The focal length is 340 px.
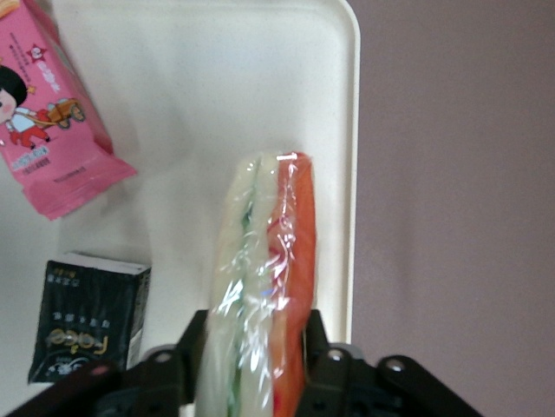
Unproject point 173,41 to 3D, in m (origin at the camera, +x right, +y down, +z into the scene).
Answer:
(-0.068, -0.105, 0.208)

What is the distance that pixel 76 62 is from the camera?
0.677 ft

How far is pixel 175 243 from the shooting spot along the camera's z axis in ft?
0.703

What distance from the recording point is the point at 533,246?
0.223 m

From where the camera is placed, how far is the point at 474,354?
22.6 cm

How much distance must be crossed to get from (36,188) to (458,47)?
26.6 centimetres

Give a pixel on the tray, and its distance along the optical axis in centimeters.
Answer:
(216, 95), 21.1 centimeters

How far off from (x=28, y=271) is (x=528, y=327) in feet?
1.094

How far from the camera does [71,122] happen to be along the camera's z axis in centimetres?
17.2

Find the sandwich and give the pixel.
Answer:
(264, 279)

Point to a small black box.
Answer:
[86, 318]

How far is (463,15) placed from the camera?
21.4cm

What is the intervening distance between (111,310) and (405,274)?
0.597 ft

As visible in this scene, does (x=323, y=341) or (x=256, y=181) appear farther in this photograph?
(x=256, y=181)

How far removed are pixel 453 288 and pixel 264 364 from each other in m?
0.155

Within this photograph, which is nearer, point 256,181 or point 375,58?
point 256,181

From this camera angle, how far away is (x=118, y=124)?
0.209 metres

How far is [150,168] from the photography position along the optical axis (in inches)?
8.32

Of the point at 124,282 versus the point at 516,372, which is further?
the point at 516,372

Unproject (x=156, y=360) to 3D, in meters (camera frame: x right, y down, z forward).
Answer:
(-0.039, 0.048, 0.105)
